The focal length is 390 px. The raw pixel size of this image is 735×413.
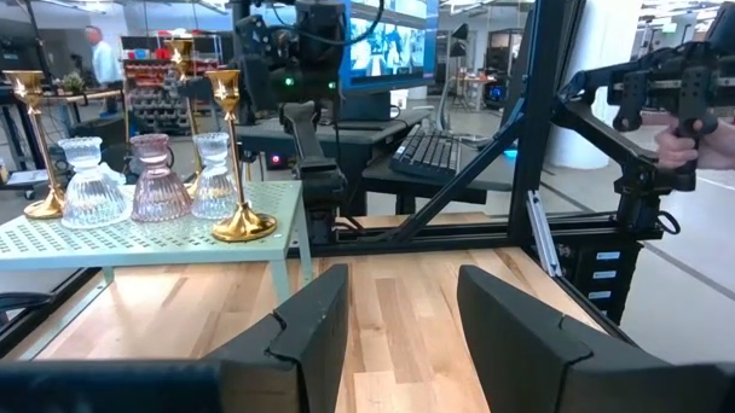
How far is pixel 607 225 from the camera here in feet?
2.476

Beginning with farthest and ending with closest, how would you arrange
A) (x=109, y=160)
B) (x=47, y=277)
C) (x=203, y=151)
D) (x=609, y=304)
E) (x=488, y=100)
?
(x=488, y=100), (x=109, y=160), (x=609, y=304), (x=47, y=277), (x=203, y=151)

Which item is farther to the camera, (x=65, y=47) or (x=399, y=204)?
(x=65, y=47)

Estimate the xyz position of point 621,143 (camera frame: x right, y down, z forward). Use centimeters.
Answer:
(44.5, -11.1, 67.8)

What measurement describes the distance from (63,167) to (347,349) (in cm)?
41.5

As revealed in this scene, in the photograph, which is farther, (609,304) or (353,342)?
(609,304)

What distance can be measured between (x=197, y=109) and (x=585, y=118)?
24.59 inches

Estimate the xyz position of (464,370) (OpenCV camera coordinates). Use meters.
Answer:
(0.107, 0.180, 0.425)

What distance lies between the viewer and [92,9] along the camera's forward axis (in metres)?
3.919

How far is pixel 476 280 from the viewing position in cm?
9.3

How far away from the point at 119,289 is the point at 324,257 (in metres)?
0.317

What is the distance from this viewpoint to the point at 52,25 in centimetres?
364.5

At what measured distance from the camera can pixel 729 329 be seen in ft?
5.713

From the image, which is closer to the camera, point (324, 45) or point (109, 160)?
point (324, 45)

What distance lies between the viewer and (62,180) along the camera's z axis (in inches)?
18.97

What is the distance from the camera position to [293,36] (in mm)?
509

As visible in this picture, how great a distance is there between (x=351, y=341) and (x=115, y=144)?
13.599 feet

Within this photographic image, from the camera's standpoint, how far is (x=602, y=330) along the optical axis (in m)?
0.489

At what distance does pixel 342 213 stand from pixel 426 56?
2.201 feet

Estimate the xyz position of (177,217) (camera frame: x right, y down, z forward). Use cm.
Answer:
(-22.0, 1.3, 45.1)

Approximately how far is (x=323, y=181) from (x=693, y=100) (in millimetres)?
496

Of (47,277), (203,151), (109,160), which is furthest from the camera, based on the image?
(109,160)

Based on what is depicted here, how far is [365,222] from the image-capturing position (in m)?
0.802
